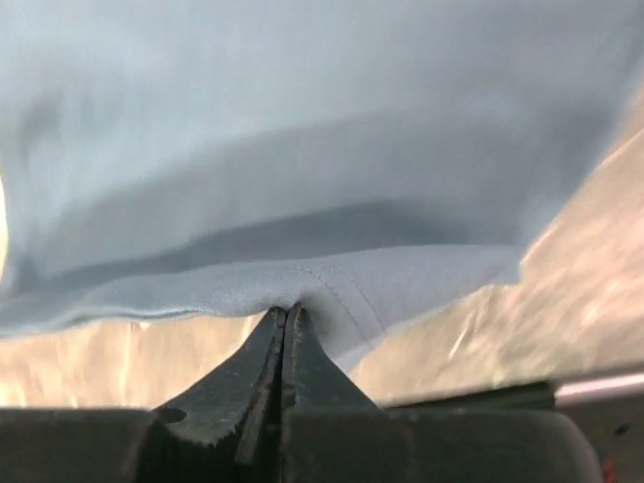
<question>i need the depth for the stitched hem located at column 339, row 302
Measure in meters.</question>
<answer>0.193 meters</answer>
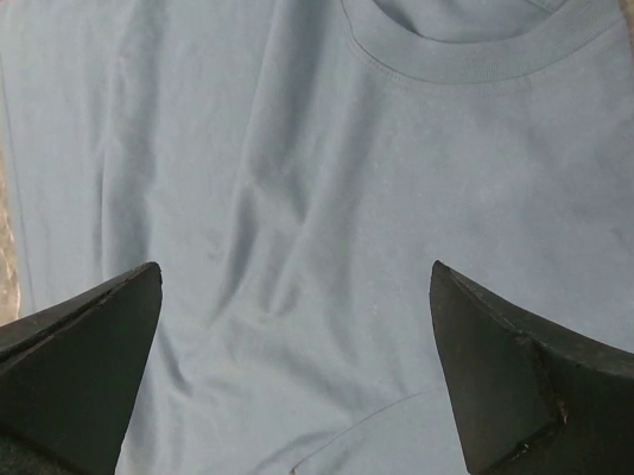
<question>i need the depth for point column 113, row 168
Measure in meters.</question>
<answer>0.416 meters</answer>
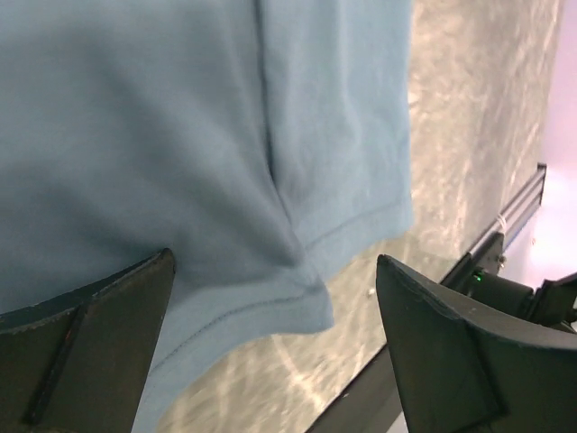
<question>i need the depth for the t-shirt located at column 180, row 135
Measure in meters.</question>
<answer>0.144 meters</answer>
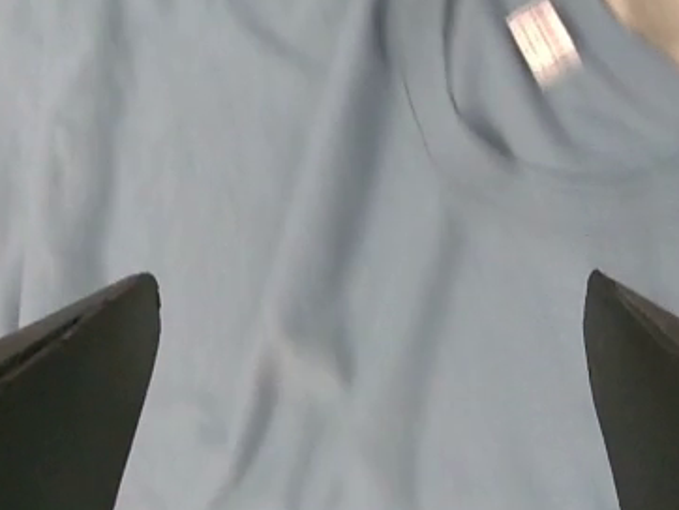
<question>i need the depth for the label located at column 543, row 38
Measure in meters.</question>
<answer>0.309 meters</answer>
